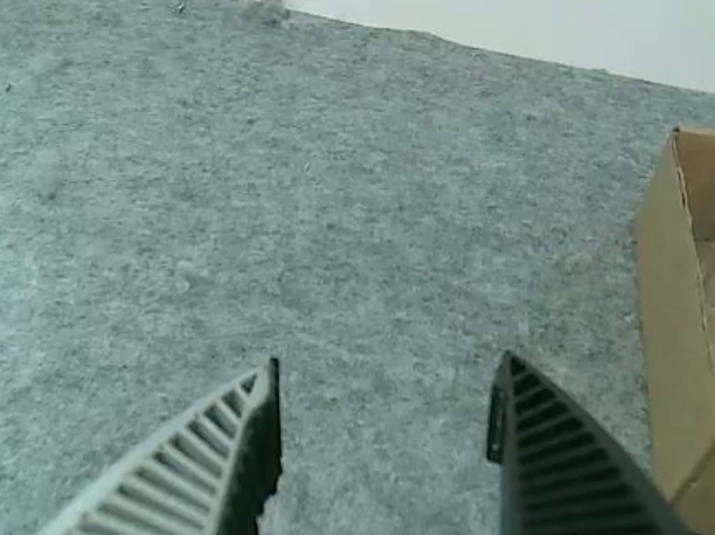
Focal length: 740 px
(1) How far off is the point at (494, 276) from whoever took this picture, in millimetres?
Solution: Approx. 308 millimetres
(2) How much distance separates the camera from the point at (2, 421), in millimetres?
Solution: Approx. 242 millimetres
(3) Please tell me the depth of the point at (671, 433) as seen from the camera. In millimetres, please.
Solution: Approx. 231 millimetres
